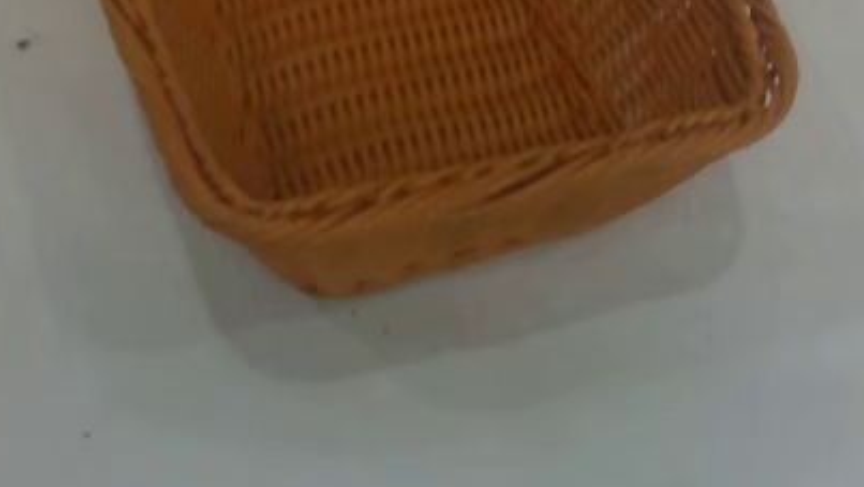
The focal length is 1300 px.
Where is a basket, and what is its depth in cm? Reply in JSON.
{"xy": [421, 46], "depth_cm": 52.2}
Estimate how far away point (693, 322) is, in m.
0.481
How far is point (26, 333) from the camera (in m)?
0.471
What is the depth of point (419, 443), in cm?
45.6
